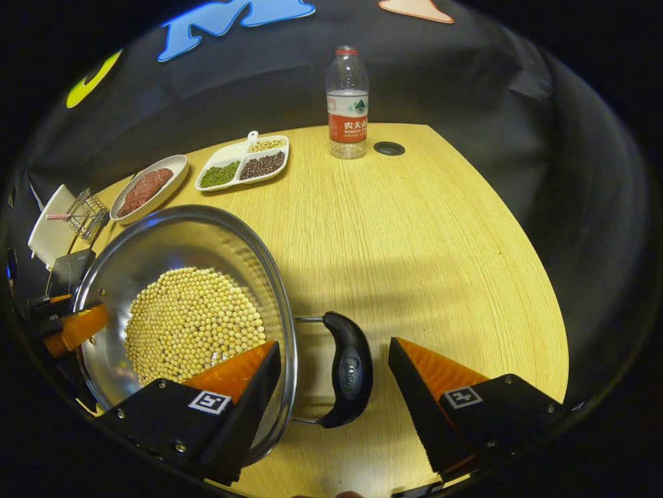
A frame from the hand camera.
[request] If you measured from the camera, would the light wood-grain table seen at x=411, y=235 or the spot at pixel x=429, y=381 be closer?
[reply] The spot at pixel x=429, y=381.
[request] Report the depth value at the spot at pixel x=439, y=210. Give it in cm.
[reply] Around 25.2cm.
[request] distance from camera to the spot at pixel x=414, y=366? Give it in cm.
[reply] Around 10.1cm.
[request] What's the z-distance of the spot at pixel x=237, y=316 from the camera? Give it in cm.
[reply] Around 17.6cm.
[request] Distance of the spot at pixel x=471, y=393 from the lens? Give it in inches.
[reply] Around 2.4in.
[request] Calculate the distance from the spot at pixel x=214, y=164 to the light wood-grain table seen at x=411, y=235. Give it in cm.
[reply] Around 36.6cm.
